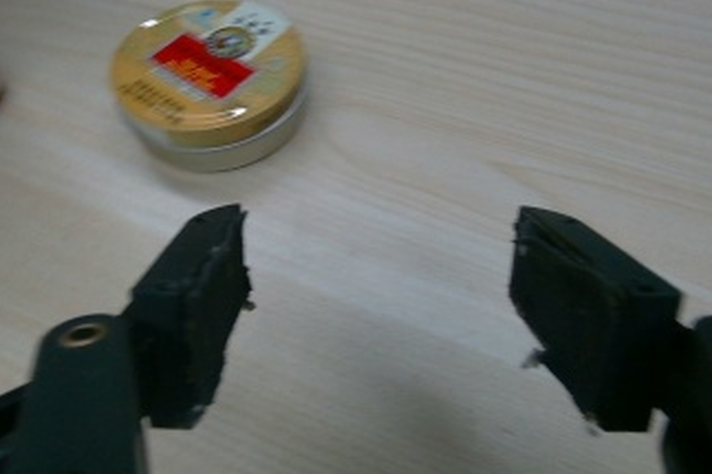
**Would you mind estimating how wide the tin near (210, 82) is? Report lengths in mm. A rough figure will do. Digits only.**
68

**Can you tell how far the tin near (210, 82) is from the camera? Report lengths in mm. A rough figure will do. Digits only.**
166

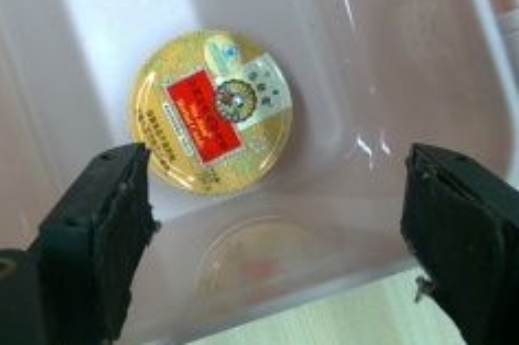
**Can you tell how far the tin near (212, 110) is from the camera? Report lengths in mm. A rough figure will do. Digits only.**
200

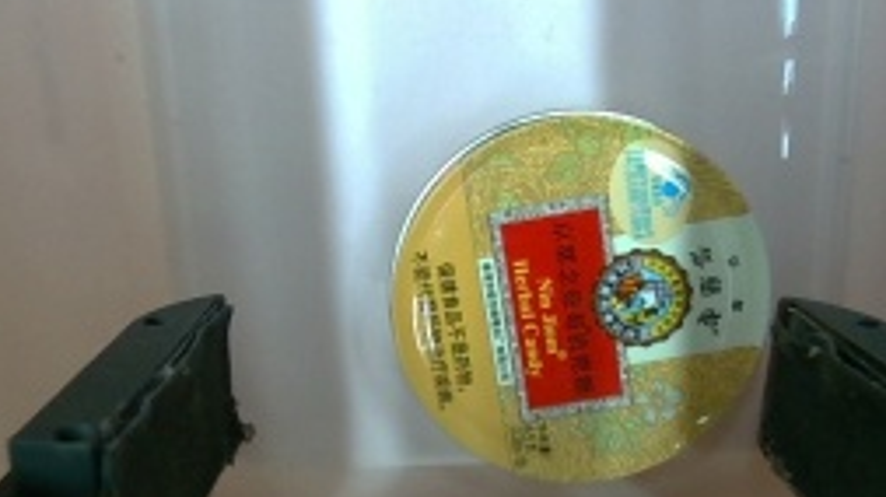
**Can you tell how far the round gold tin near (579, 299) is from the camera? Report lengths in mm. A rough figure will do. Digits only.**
138

